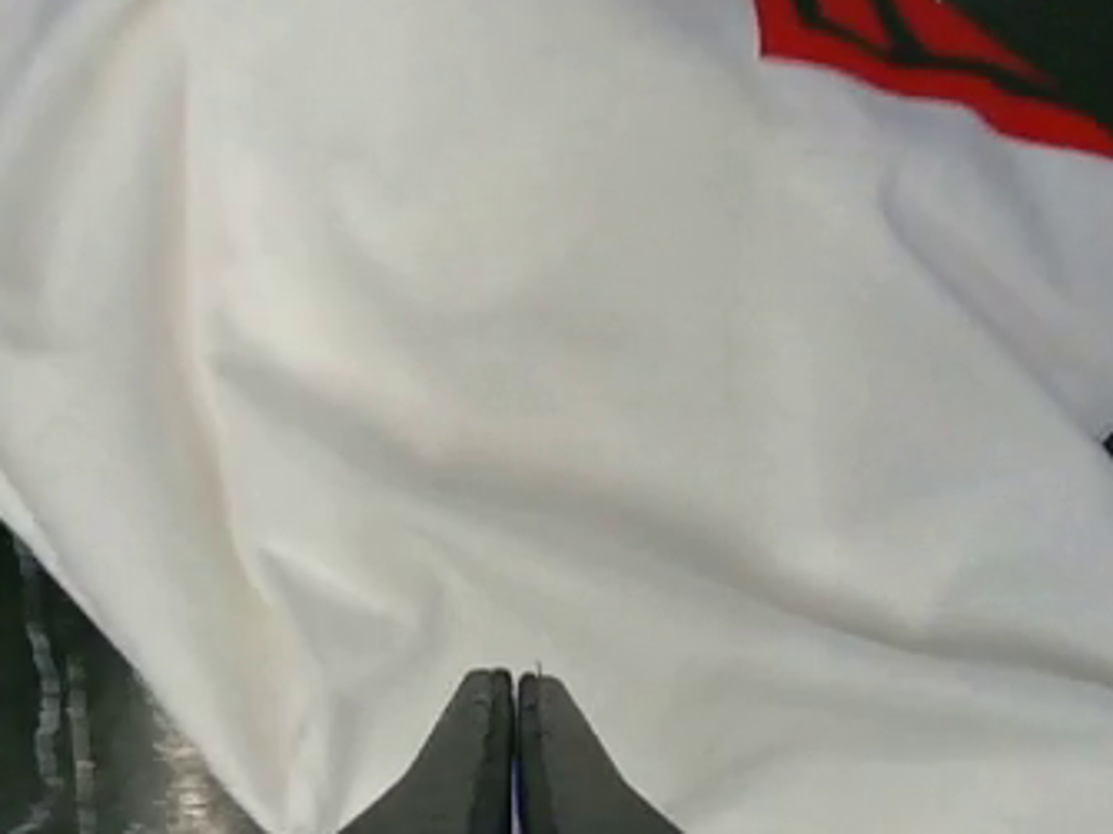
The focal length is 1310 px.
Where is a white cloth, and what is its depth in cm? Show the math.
Pixel: (307, 197)
Opposite edges: (229, 787), (758, 34)
Span in pixels = √((758 - 229)² + (787 - 34)²) = 920 px
Real span ≈ 19.8 cm
Depth = focal length · real span / span in pixels = 1310 · 19.8 / 920 = 28.2 cm
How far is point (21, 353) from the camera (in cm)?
28.0
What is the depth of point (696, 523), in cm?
28.2
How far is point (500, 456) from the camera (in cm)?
28.2
